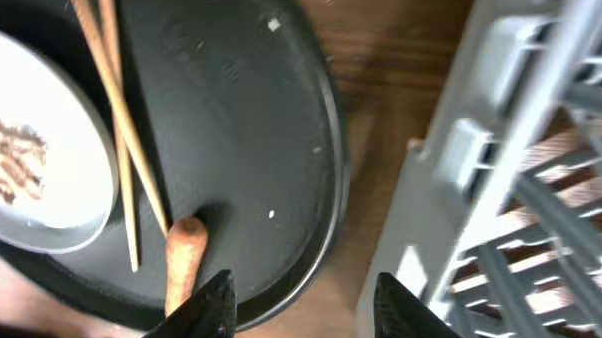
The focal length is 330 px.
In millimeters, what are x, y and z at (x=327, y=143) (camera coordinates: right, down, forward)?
(17, -17, 214)

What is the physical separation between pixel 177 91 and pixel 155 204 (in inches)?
3.79

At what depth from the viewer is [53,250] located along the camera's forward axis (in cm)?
29.5

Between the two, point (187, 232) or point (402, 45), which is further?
point (187, 232)

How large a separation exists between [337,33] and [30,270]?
36.0 cm

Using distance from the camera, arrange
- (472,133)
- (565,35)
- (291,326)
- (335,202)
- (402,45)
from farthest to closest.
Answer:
(291,326)
(335,202)
(402,45)
(472,133)
(565,35)

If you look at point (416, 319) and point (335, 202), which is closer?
point (416, 319)

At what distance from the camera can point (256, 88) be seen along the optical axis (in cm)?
21.5

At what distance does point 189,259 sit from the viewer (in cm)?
25.4

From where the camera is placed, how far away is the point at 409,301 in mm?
73

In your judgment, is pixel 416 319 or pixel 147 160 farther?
pixel 147 160

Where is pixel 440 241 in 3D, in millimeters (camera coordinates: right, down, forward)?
(60, 31, 139)

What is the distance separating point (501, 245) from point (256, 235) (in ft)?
0.58

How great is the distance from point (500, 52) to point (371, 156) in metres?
0.10

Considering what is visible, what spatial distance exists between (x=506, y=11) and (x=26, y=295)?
510mm

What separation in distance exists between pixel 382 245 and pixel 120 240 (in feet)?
0.77

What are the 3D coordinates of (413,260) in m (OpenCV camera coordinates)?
(0.061, 0.050, 0.177)

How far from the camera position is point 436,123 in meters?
0.17

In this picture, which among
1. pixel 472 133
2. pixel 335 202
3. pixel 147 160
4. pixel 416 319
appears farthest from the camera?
pixel 147 160

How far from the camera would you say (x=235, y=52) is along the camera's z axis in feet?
0.68

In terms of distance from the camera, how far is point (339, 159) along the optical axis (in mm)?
206

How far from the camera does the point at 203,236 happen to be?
250mm

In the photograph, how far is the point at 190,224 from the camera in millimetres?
248
